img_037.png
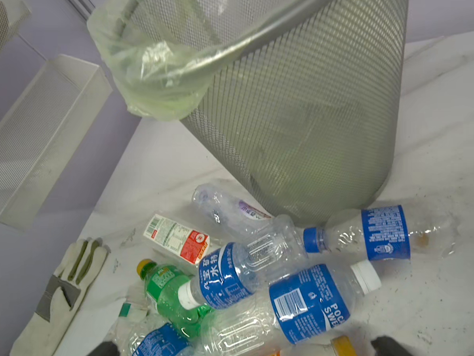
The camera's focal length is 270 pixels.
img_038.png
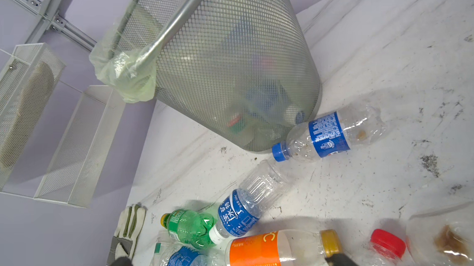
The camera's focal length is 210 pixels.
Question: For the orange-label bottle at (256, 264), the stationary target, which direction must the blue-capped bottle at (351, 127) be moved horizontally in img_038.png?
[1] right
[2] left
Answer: [2]

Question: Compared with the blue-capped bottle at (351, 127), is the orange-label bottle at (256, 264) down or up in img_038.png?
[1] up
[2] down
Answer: [2]

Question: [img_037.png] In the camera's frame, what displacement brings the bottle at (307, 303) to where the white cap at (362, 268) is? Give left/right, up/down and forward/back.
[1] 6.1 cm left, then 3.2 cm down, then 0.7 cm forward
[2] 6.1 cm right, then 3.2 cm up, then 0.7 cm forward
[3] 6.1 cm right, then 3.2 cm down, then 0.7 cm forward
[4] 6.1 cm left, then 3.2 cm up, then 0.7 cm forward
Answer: [2]

